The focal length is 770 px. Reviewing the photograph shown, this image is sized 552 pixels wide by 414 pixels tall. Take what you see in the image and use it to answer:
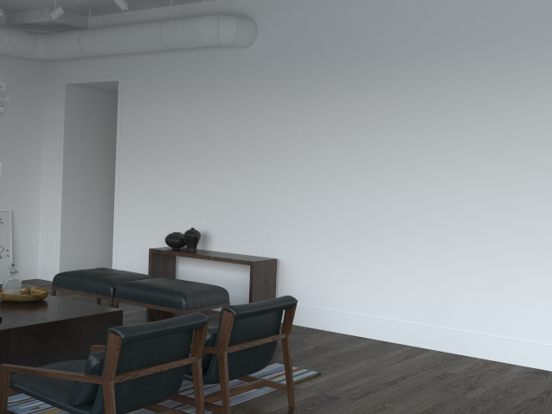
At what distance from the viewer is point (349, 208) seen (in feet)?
23.0

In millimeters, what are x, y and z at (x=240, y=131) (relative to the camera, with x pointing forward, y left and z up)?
(7739, 355, 763)

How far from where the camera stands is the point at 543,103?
5978mm

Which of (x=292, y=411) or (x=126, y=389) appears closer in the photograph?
(x=126, y=389)

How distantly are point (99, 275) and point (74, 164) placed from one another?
2.98 m

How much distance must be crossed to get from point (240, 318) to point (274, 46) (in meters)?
3.83

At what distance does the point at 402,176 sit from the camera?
6.70 metres

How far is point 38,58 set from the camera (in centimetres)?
899

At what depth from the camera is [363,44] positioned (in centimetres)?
690

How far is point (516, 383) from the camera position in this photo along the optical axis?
18.3 ft

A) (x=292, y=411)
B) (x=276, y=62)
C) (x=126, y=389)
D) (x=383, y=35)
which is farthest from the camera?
(x=276, y=62)

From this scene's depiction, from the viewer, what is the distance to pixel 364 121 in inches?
272

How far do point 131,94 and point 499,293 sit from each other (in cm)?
466

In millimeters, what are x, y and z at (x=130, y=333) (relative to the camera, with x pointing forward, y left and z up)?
(3646, 690, -597)

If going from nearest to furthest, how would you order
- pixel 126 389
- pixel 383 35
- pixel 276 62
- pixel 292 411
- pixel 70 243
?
pixel 126 389 < pixel 292 411 < pixel 383 35 < pixel 276 62 < pixel 70 243

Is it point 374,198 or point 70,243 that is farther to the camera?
point 70,243

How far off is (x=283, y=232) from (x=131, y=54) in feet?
9.44

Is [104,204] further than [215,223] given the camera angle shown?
Yes

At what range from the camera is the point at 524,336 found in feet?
20.0

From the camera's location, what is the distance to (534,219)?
238 inches

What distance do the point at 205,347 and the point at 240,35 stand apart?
3.95 metres

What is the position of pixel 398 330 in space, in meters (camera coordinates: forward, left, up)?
(6.73, -1.07, -1.07)

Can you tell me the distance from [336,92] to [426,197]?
1326 mm
